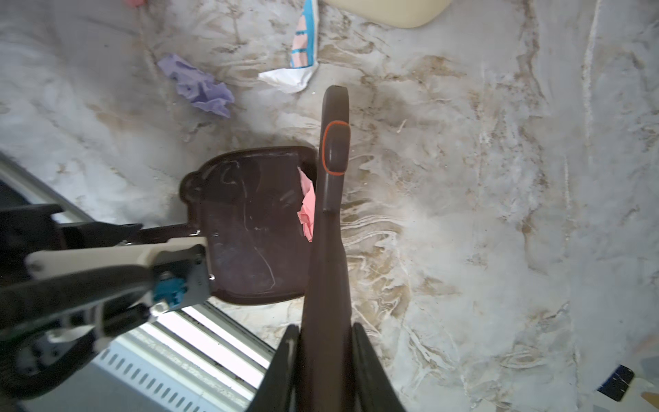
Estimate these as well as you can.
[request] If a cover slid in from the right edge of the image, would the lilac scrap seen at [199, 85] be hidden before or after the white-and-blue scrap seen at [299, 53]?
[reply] after
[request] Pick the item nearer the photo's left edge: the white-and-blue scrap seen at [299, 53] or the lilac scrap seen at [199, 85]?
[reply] the lilac scrap
